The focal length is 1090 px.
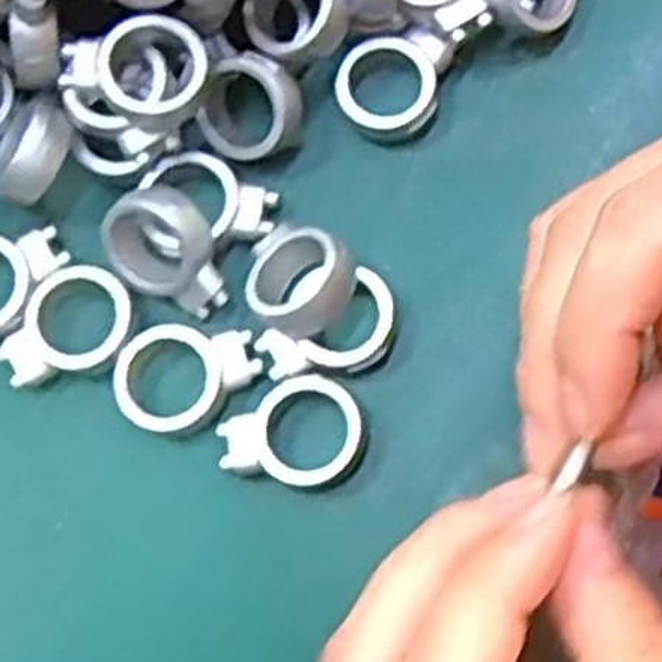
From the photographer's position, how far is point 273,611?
0.27 m

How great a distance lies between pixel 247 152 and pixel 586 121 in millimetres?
89

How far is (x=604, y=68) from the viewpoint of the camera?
0.28 meters

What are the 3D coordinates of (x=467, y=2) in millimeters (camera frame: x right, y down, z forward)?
(35, -84, 272)

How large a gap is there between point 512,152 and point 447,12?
0.04 metres

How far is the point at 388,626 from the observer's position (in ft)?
0.63

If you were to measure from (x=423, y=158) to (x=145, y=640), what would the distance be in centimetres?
13.7

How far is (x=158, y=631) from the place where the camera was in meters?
0.27

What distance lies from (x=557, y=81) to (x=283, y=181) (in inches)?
3.05

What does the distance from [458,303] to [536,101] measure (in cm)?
5.9

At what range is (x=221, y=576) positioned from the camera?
0.888 ft

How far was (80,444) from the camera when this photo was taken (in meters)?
0.28

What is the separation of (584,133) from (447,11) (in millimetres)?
48

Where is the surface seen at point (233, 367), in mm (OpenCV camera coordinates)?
(-23, 9, 272)

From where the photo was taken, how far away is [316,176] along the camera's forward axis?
286mm

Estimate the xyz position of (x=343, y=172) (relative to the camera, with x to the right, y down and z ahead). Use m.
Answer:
(0.004, -0.042, 0.286)

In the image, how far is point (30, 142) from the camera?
0.28m

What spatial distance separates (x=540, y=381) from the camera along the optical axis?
20.9cm
